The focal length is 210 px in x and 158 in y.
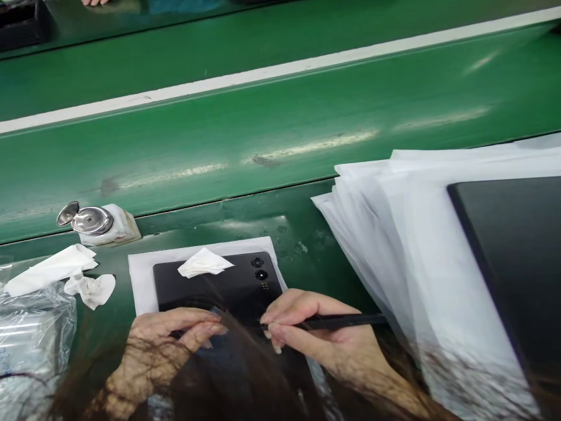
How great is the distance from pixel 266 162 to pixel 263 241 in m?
0.17

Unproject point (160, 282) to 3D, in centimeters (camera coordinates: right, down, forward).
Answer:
(-14.1, 12.5, 23.6)

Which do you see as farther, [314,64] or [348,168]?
[314,64]

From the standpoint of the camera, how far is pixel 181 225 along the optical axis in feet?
0.90

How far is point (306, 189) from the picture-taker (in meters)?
0.36

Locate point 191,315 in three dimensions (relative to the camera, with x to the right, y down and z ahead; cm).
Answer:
(-8.2, 14.2, 20.0)

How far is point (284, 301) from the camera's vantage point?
23.3cm

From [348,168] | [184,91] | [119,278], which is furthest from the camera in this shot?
[184,91]

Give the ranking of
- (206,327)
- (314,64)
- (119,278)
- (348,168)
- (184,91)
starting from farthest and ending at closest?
(314,64) > (184,91) > (348,168) > (119,278) > (206,327)

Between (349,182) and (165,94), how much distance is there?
15.05 inches

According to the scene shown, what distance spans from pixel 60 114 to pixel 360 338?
60.5 centimetres

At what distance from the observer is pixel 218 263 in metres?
0.27

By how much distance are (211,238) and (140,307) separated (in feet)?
0.49

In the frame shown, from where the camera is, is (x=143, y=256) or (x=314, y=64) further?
(x=314, y=64)

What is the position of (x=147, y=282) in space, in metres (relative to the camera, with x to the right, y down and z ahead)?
(-0.159, 0.128, 0.231)

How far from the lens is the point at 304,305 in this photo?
0.22 metres

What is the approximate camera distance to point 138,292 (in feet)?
0.74

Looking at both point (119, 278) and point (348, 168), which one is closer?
point (119, 278)

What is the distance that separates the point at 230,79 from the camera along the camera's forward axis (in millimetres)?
409

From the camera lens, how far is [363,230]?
0.32 metres

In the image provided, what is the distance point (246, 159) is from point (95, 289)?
0.34 meters

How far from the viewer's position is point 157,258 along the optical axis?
243 mm

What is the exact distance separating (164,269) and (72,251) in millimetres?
141
